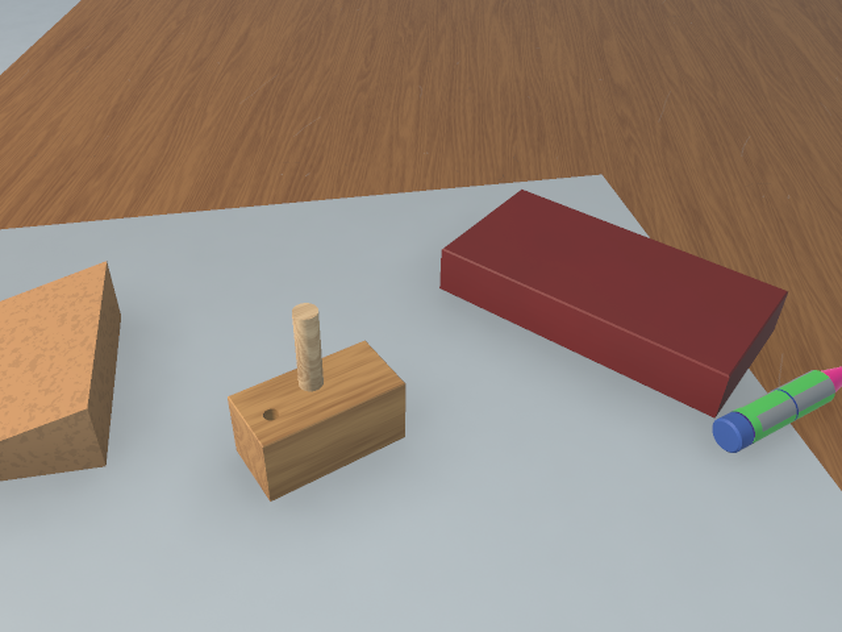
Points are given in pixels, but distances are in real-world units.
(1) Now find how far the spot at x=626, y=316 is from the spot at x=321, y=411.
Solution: 16.2 centimetres.
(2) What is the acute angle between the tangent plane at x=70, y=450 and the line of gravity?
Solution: 0°.
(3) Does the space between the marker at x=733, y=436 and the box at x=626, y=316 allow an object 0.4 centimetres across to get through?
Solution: Yep.
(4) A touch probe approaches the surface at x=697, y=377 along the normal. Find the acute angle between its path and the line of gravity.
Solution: 90°.
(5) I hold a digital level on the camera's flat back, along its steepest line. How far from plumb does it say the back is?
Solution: 39°.
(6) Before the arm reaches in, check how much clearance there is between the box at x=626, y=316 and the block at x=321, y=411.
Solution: 8.9 centimetres.
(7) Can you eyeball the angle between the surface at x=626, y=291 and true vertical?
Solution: 90°.
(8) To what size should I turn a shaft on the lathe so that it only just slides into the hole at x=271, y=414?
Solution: 0.7 centimetres.
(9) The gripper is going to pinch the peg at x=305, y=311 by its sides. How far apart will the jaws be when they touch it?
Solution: 1.1 centimetres.
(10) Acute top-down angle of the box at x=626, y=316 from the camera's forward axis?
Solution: 54°.
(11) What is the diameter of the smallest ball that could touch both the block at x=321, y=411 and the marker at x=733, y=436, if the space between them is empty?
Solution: 14.1 centimetres.
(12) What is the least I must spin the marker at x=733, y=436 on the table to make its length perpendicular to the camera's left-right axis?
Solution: 58°.
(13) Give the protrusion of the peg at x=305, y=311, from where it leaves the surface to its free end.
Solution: 4.0 centimetres.
